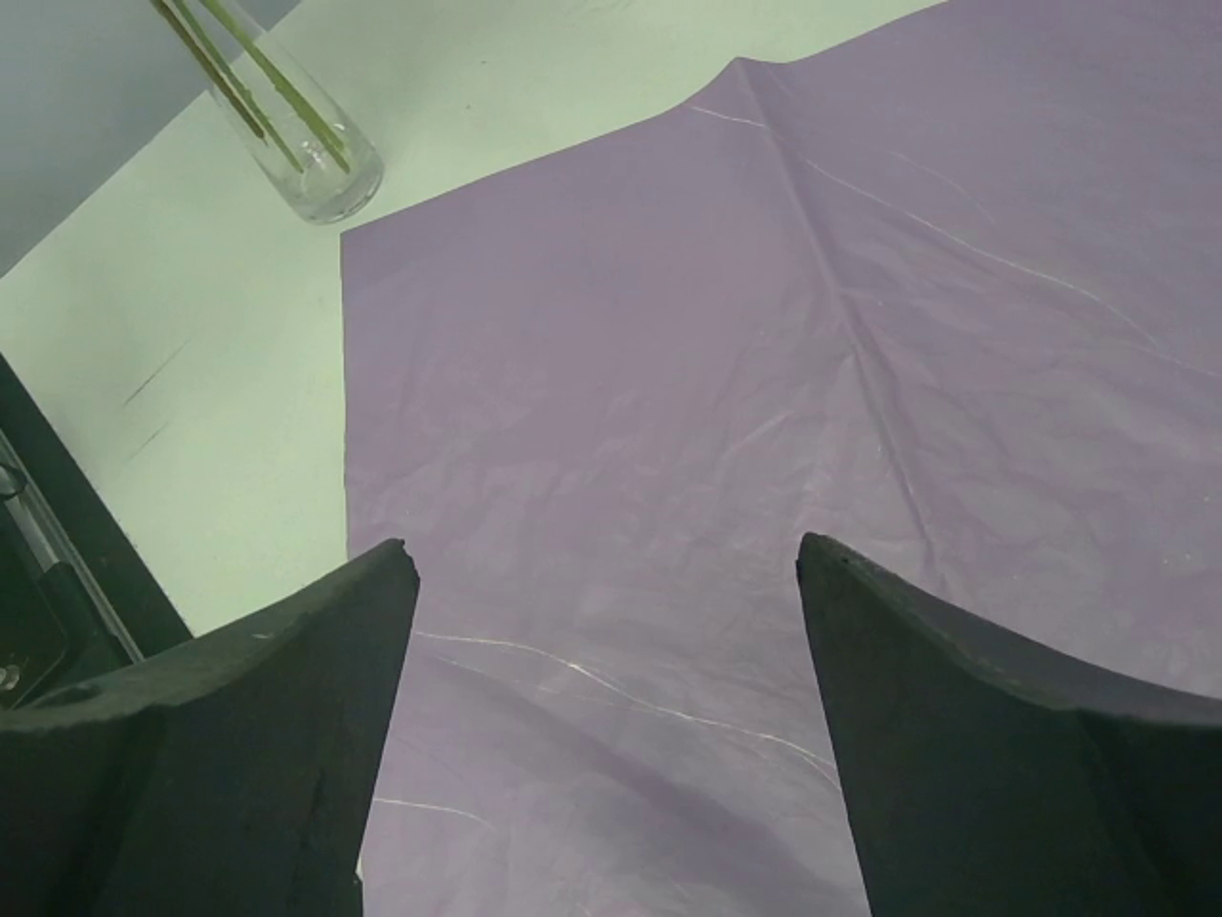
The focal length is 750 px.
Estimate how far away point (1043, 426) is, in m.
0.309
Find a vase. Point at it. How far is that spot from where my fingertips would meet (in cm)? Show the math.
Where the fingertips would meet: at (605, 557), depth: about 14.9 cm
Vase: at (298, 134), depth: about 43.9 cm
Forward = object depth - fingertip depth = 43.9 - 14.9 = 29.0 cm
Right of the fingertips: about -18.5 cm
Down from the fingertips: about -21.6 cm
Straight-line distance = sqrt(forward^2 + right^2 + down^2) = sqrt(29.0^2 + (-18.5)^2 + (-21.6)^2) = 40.6 cm
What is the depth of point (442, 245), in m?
0.453
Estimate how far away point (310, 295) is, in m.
0.468
